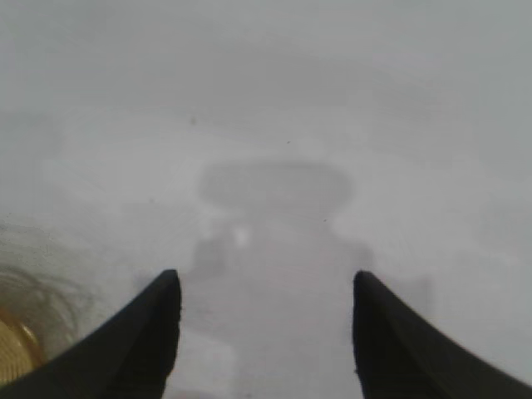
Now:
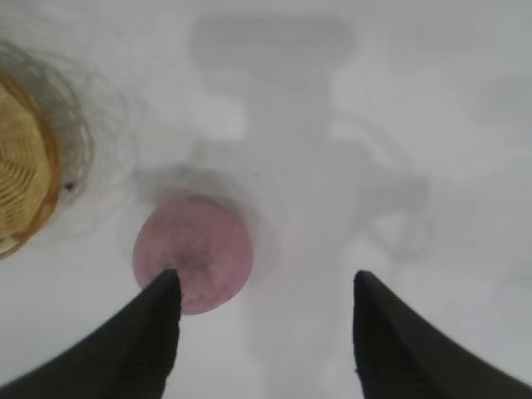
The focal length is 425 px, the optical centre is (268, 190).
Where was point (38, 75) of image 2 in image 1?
[40, 304]
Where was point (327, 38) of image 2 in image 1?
[314, 260]
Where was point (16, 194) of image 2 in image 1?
out of view
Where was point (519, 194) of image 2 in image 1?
out of view
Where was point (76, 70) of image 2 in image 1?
[77, 298]
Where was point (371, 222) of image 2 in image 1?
out of view
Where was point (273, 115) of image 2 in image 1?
[266, 334]
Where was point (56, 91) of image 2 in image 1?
[56, 319]
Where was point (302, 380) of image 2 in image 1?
out of view
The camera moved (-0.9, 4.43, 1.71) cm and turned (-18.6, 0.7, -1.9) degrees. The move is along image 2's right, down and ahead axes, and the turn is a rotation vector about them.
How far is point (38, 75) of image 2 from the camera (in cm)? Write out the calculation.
In image 1: (40, 304)
Lens distortion: small
With the camera's turn undone = (40, 304) rotated by (18.6, -0.7, 1.9) degrees = (39, 156)
Shift in y = 156 - 75 = 81 px
Pixels from centre = 156 - 190 = -34 px
Depth = (focal length * move down - pixels from centre * move ahead) / shift = (425 * 4.43 - (-34) * 1.71) / 81 = (1882.75 - (-58.14)) / 81 = 1940.89 / 81 = 24.0 cm
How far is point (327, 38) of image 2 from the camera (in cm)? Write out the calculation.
In image 1: (314, 260)
Lens distortion: small
With the camera's turn undone = (314, 260) rotated by (18.6, -0.7, 1.9) degrees = (309, 122)
Shift in y = 122 - 38 = 84 px
Pixels from centre = 122 - 190 = -68 px
Depth = (focal length * move down - pixels from centre * move ahead) / shift = (425 * 4.43 - (-68) * 1.71) / 84 = (1882.75 - (-116.28)) / 84 = 1999.03 / 84 = 23.8 cm
